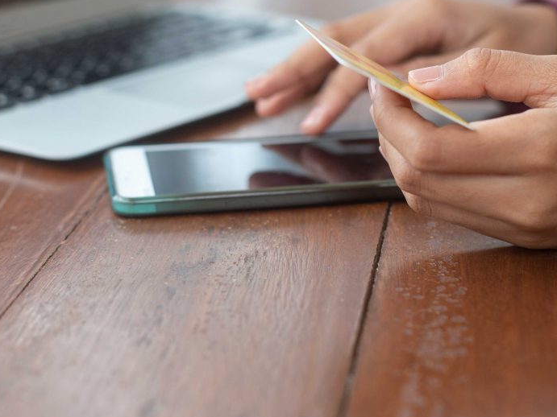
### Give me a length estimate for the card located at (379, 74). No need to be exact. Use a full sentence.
Tip to tip, the card located at (379, 74) measures about 75 millimeters.

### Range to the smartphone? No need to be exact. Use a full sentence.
The camera's distance to the smartphone comes out to 596 millimeters.

